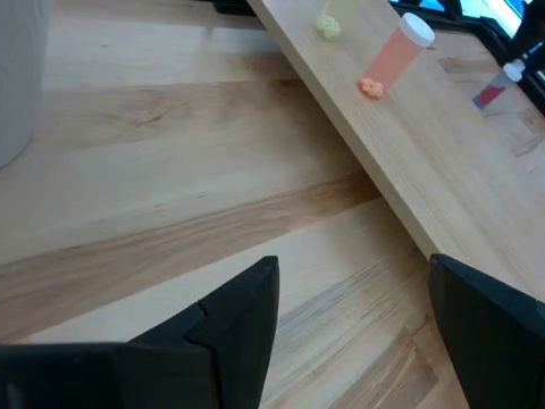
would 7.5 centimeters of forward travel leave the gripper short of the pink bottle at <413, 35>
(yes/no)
Yes.
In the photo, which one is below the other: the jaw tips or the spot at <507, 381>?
In the photo, the spot at <507, 381> is below the jaw tips.
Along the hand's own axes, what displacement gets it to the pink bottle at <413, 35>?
It's 5.3 centimeters to the right, 8.1 centimeters up and 17.9 centimeters forward.
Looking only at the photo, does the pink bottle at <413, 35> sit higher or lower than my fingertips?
In the photo, the pink bottle at <413, 35> appears higher than the fingertips.
